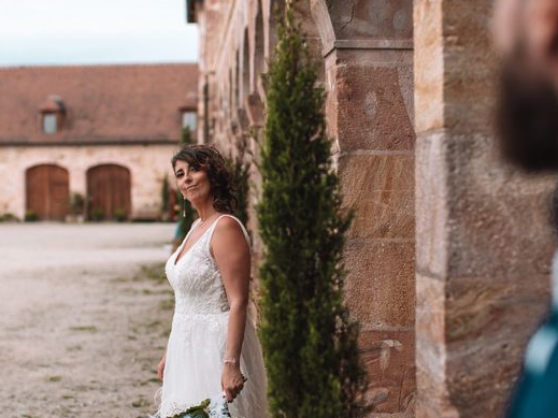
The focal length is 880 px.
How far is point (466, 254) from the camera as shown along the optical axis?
2.49 metres

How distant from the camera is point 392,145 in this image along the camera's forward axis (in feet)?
13.3

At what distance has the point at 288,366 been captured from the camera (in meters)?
3.05

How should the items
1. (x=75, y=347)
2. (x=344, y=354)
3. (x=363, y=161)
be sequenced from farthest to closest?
(x=75, y=347) → (x=363, y=161) → (x=344, y=354)

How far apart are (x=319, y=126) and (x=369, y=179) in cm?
90

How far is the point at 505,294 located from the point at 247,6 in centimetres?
810

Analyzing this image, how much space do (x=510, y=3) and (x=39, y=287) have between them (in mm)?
13508

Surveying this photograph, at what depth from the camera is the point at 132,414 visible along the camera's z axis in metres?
6.14

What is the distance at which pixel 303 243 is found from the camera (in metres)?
3.05

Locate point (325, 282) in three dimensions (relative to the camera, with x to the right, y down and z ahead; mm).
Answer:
(161, 254, 3052)

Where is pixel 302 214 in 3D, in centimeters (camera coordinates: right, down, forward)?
(8, 2, 307)

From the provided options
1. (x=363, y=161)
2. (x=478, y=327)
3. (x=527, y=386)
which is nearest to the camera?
(x=527, y=386)

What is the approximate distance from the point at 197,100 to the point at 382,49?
3348cm

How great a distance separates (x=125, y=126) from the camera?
38.2 m

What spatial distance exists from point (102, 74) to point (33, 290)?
2820cm

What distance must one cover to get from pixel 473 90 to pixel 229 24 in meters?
12.3

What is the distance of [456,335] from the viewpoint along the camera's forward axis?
251 centimetres

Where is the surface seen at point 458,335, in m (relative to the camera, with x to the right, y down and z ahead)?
(0.51, 0.36, 2.52)

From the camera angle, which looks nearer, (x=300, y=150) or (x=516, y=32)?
(x=516, y=32)

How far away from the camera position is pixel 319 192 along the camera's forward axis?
309 centimetres

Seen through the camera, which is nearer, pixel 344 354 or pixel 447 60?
pixel 447 60

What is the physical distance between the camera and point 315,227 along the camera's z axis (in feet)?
10.0

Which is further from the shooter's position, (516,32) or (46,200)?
(46,200)
